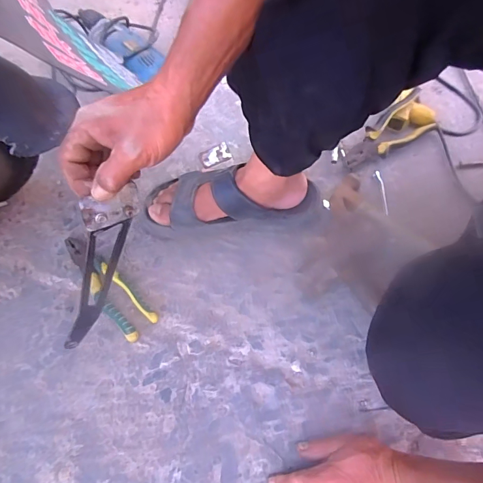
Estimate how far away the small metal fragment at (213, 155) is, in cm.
70.7
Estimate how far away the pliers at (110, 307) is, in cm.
59.3
